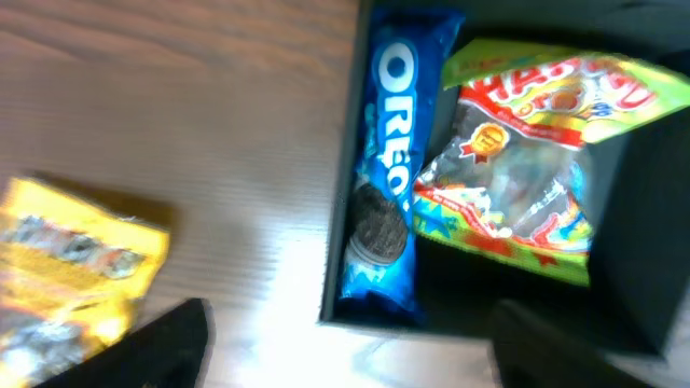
Question: Cropping away the upper part of the picture bit by bit, which of the candy packet at x=501, y=189 or the small blue packet at x=413, y=32 is the last to remain?
Answer: the candy packet

Question: Suppose the photo fades out column by column, beginning on the right. Is the candy packet at x=501, y=189 gone before the middle of the picture?
Answer: yes

